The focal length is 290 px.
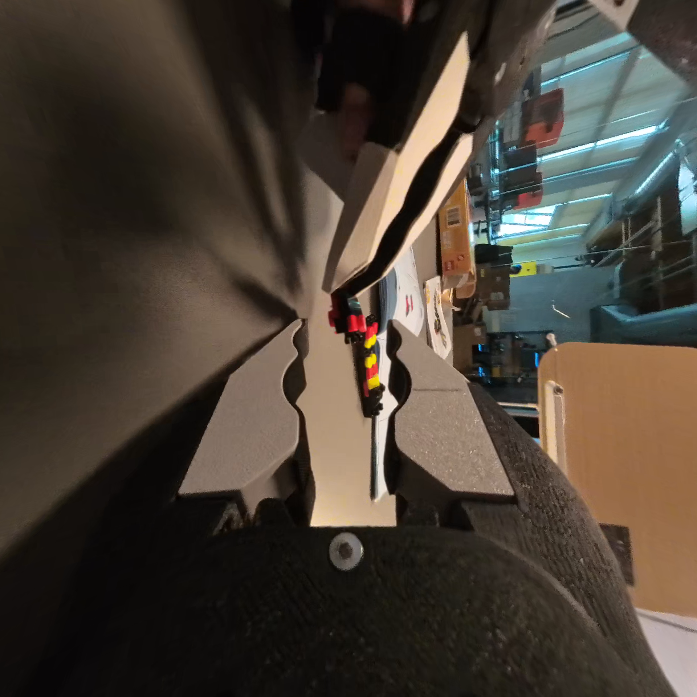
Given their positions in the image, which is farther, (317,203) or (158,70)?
(317,203)

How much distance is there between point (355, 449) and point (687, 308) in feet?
17.304

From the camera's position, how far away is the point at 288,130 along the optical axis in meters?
0.149

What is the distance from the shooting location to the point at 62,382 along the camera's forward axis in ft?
0.233

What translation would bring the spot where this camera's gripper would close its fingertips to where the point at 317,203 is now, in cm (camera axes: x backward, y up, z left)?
(-1.8, 7.1, 1.8)

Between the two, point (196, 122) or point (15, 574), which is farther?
point (196, 122)

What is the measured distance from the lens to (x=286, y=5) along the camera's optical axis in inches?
5.87

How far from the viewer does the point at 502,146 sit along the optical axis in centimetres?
339.5

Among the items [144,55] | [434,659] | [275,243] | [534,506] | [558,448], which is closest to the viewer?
[434,659]

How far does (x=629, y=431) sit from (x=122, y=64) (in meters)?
0.591

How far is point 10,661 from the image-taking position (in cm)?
6.3

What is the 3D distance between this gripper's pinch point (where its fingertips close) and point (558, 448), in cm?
41.1

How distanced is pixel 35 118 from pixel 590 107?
18.264ft

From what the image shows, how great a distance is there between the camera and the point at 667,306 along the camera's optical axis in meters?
4.293

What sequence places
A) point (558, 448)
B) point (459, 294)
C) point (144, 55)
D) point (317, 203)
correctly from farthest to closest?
point (459, 294) > point (558, 448) > point (317, 203) > point (144, 55)

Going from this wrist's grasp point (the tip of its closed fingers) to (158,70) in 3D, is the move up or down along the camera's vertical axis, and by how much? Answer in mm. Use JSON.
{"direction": "up", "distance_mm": 74}

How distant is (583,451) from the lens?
0.410 m

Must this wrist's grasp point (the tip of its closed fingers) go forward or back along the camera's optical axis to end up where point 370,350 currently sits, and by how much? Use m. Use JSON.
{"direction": "forward", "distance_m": 0.063}

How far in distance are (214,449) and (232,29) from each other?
0.161 m

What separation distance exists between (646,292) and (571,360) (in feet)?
20.453

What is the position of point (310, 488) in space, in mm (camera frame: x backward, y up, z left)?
(-161, -77, 21)

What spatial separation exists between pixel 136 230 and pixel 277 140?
91 millimetres

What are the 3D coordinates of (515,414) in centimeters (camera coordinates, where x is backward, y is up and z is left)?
(-360.0, -81.1, -205.8)

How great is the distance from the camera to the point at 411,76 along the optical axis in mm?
95

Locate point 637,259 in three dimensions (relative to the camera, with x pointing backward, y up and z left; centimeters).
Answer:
(-476.3, 144.6, -471.0)

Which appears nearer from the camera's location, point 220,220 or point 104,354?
point 104,354

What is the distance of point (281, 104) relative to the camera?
14.4cm
